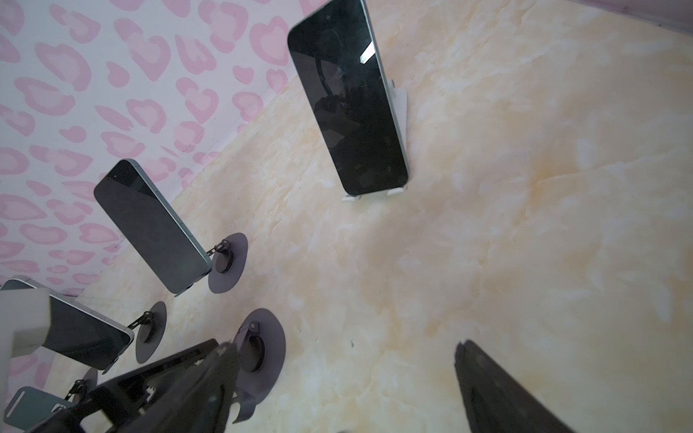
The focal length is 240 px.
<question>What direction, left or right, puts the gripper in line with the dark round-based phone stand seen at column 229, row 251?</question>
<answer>Left.</answer>
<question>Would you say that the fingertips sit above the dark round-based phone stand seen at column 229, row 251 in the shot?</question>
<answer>No.</answer>
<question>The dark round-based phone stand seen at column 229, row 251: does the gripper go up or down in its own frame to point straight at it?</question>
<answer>Down.</answer>
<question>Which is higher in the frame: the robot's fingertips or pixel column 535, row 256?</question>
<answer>Pixel column 535, row 256.</answer>
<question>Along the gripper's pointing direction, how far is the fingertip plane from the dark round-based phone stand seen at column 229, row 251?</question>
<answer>~233 millimeters.</answer>
